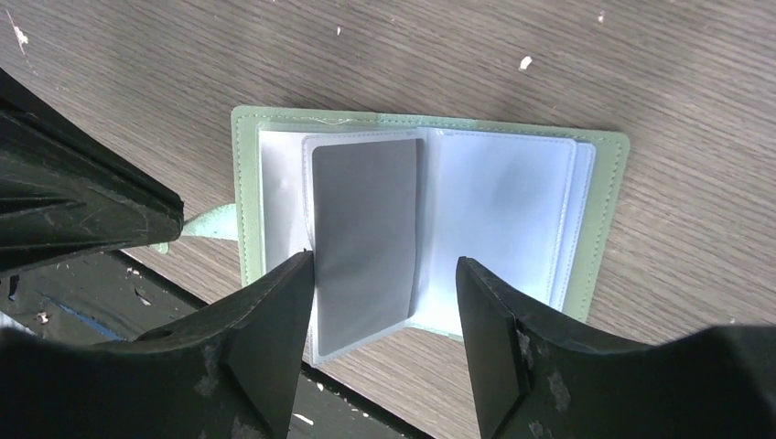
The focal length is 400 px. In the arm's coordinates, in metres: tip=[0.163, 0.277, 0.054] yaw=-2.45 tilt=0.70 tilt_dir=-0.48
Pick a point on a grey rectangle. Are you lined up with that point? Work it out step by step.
Grey rectangle: pixel (364, 238)
Spot straight below the gripper: (398, 248)
Gap right in the picture ≈ -0.009 m
Gap up in the picture ≈ 0.008 m
Picture right, in the arm's axes = (cos(yaw), sin(yaw)) = (cos(-2.45), sin(-2.45)) = (-0.770, -0.638)
Picture up, in the arm's axes = (-sin(yaw), cos(yaw)) = (0.638, -0.770)
Move = gap right × picture right + gap up × picture up = -0.009 × (-0.770, -0.638) + 0.008 × (0.638, -0.770) = (0.012, 0.000) m
New position = tip + move = (0.163, 0.277) + (0.012, 0.000) = (0.175, 0.277) m
Distance to move = √(0.012² + 0.000²) = 0.012 m
Lined up (within 0.02 m)? 0.012 < 0.02, so yes
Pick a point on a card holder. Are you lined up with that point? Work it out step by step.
Card holder: pixel (608, 219)
Spot straight below the gripper: (398, 248)
Gap right in the picture ≈ 0.084 m
Gap up in the picture ≈ 0.014 m
Picture right, in the arm's axes = (cos(yaw), sin(yaw)) = (cos(-2.45), sin(-2.45)) = (-0.770, -0.638)
Picture up, in the arm's axes = (-sin(yaw), cos(yaw)) = (0.638, -0.770)
Move = gap right × picture right + gap up × picture up = 0.084 × (-0.770, -0.638) + 0.014 × (0.638, -0.770) = (-0.056, -0.064) m
New position = tip + move = (0.163, 0.277) + (-0.056, -0.064) = (0.107, 0.213) m
Distance to move = √((-0.056)² + (-0.064)²) = 0.085 m
Lined up (within 0.02 m)? 0.085 ≥ 0.02, so no
